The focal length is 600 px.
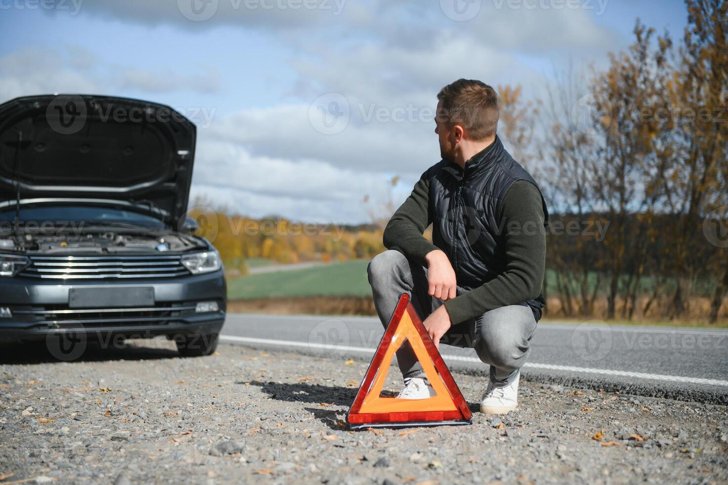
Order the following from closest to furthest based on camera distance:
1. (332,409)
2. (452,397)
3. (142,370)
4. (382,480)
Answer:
(382,480) < (452,397) < (332,409) < (142,370)

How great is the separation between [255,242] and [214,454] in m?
48.0

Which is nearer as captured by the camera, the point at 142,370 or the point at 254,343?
the point at 142,370

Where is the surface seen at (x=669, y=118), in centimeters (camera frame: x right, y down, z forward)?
(642, -260, 1266)

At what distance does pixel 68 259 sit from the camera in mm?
5086

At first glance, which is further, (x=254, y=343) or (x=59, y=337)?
(x=254, y=343)

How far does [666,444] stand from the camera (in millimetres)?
2570

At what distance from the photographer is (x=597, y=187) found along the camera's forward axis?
1366 centimetres

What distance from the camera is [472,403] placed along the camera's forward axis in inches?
139

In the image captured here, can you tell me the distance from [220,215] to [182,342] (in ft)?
123

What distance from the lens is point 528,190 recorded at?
299cm

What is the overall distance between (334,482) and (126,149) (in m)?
5.12

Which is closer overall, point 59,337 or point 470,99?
point 470,99

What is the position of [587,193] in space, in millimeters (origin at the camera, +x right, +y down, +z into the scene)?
(5124, -1114, 13781)

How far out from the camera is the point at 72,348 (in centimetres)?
563

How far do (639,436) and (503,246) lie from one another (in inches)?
41.5

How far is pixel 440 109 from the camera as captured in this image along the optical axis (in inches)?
125

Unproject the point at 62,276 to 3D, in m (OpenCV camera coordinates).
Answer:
(-2.52, 0.28, 5.02)

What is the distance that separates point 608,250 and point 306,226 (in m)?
7.20

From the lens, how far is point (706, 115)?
11922mm

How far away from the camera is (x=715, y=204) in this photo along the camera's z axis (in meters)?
11.8

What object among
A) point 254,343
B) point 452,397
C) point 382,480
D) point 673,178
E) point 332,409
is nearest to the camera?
point 382,480

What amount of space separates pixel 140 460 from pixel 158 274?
3.10m
